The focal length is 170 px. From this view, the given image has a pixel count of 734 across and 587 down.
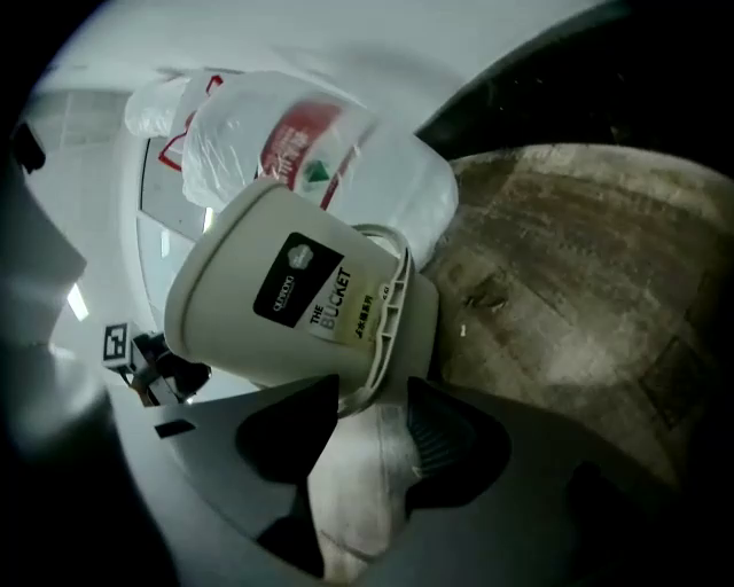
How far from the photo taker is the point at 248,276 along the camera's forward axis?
68 millimetres
